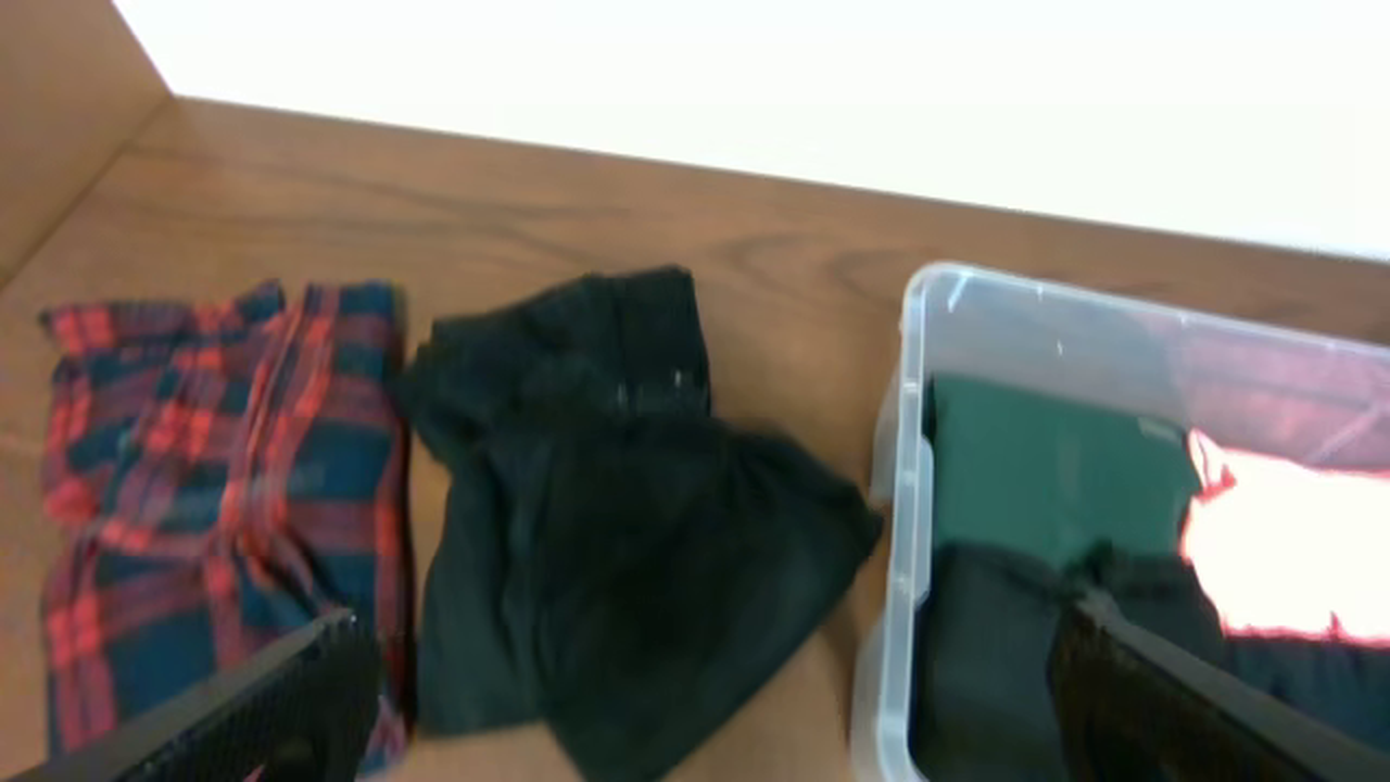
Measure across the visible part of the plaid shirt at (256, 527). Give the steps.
True size ≈ 18.1 cm
Endpoints: (67, 530), (403, 525)
Size in pixels = √((403 − 67)² + (530 − 525)²) = 336 px
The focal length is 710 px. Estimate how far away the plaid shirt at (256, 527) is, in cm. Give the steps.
Depth = focal length × true size / size in pixels = 710 × 18.1 / 336 = 38.2 cm
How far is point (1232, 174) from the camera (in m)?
0.55
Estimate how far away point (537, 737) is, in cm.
37.8
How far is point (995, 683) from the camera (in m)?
0.34
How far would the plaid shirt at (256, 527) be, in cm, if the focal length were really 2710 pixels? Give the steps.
Depth = focal length × true size / size in pixels = 2710 × 18.1 / 336 = 146.0 cm
